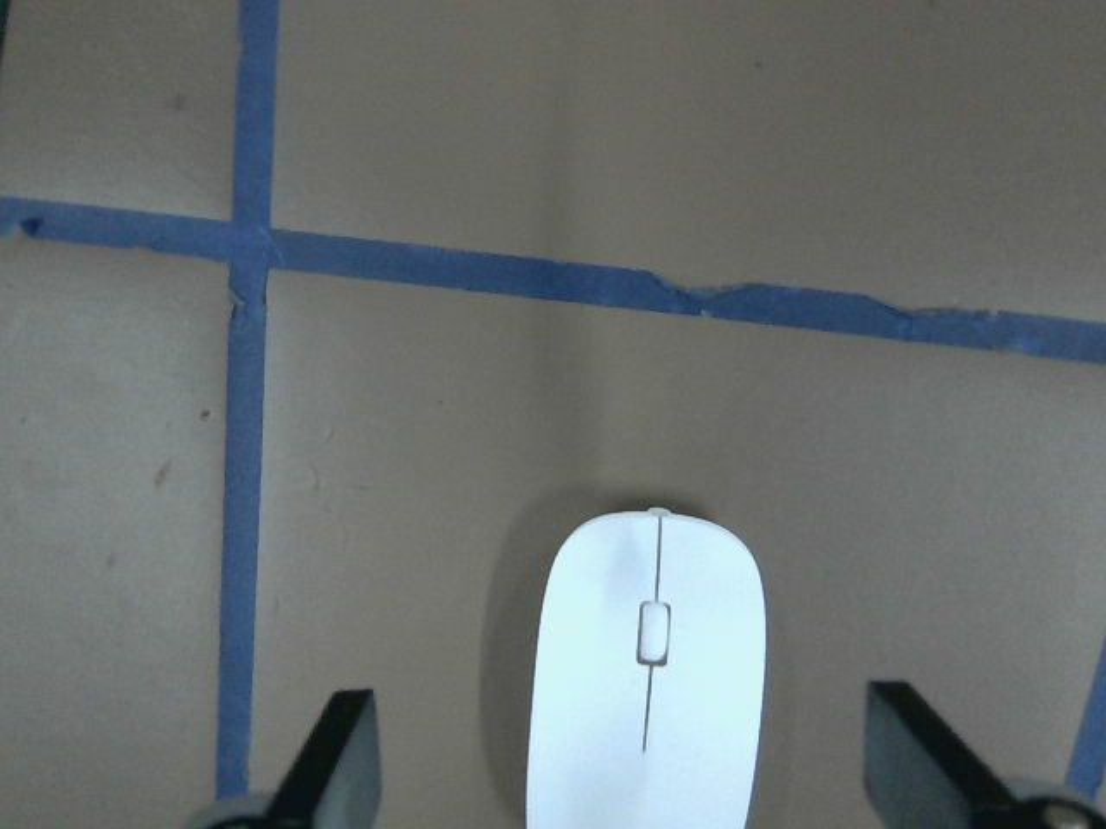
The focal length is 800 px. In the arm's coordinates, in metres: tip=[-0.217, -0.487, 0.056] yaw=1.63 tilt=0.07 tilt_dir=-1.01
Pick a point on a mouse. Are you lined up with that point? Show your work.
Mouse: at (650, 629)
Where the gripper would land: (613, 625)
Offset right in the image ≈ 0.009 m
Offset up in the image ≈ -0.002 m
Image right, in the arm's axes = (cos(yaw), sin(yaw)) = (cos(1.63), sin(1.63)) = (-0.059, 0.998)
Image up, in the arm's axes = (-sin(yaw), cos(yaw)) = (-0.998, -0.059)
Move = offset right · image right + offset up · image up = 0.009 · (-0.059, 0.998) + (-0.002) · (-0.998, -0.059) = (0.001, 0.009) m
New position = tip + move = (-0.217, -0.487) + (0.001, 0.009) = (-0.216, -0.478) m
Distance to move = √(0.001² + 0.009²) = 0.009 m
Lined up (within 0.02 m)? 0.009 < 0.02, so yes
